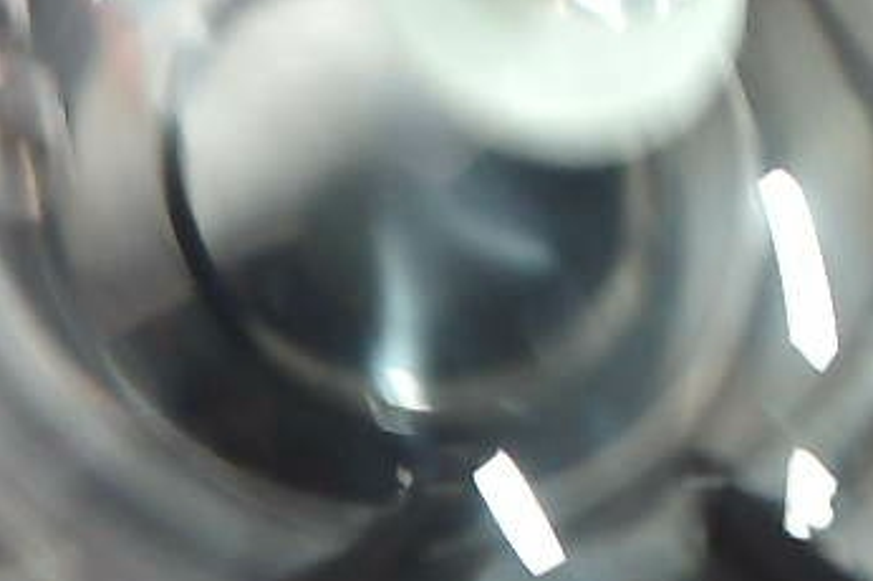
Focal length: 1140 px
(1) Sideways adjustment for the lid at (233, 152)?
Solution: left 8.0cm
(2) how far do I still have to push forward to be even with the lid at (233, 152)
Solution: 14.4cm
